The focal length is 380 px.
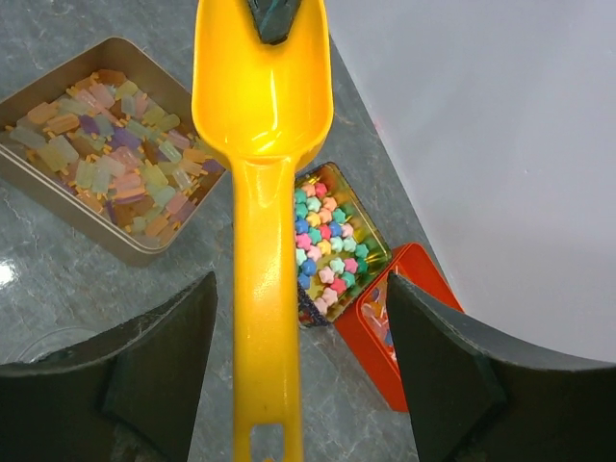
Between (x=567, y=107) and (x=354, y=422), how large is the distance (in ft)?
1.684

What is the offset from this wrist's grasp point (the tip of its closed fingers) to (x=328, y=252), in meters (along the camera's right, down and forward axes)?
(0.033, 0.008, 0.379)

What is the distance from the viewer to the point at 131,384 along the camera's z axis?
0.247 feet

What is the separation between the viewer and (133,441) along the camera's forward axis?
0.251 ft

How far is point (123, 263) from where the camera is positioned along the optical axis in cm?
38.5

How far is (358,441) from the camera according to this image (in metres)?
0.476

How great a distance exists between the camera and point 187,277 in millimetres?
419

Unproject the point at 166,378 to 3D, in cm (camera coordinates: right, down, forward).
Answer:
(-3.5, 3.7, 9.5)

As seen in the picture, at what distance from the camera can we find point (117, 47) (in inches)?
16.04

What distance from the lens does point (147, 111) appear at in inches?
17.65

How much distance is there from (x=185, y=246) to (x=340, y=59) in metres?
0.508

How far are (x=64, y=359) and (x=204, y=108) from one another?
0.377 feet

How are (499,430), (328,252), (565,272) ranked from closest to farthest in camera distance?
(499,430), (328,252), (565,272)

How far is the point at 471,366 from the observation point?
0.246 ft

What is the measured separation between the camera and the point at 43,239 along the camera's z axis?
1.150ft

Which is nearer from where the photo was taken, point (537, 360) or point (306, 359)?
point (537, 360)

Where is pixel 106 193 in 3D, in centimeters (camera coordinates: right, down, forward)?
(-20.5, -3.9, 38.3)

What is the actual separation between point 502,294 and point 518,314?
0.041m

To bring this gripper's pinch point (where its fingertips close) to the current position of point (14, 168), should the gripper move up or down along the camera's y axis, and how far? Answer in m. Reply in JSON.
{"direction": "up", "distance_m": 0.075}

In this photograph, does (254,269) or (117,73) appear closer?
(254,269)

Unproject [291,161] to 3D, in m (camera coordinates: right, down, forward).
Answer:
(-0.006, -0.028, 0.148)

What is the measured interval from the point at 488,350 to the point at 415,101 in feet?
2.159

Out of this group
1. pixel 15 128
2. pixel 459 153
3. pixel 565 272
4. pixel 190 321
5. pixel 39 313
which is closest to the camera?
pixel 190 321

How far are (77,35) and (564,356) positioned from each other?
1.786 ft

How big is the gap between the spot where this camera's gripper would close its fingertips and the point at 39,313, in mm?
301

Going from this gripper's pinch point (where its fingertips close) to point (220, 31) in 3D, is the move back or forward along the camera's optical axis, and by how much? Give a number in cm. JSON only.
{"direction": "forward", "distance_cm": 2.2}

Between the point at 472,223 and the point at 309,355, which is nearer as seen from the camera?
the point at 309,355
